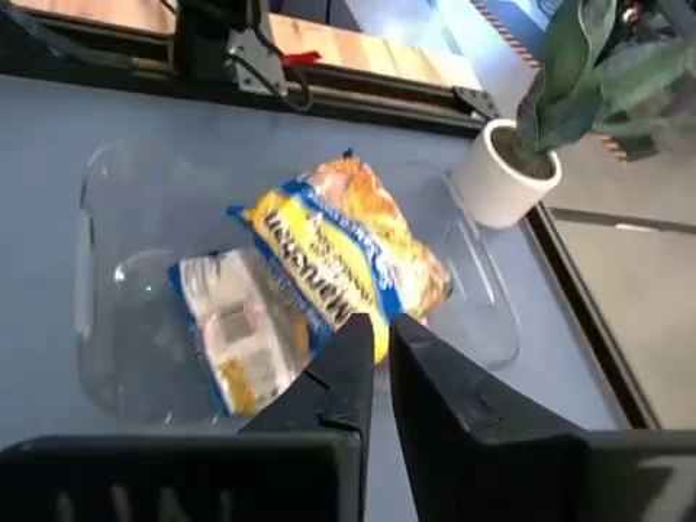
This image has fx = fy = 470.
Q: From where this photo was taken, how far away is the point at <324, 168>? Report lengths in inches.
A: 12.9 in.
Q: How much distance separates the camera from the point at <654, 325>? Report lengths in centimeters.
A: 189.2 cm.
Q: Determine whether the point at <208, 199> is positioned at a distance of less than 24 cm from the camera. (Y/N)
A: N.
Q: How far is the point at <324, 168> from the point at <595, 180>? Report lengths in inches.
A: 93.9 in.
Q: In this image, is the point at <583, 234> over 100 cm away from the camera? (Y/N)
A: Y.
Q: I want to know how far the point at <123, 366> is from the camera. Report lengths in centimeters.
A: 30.5 cm.
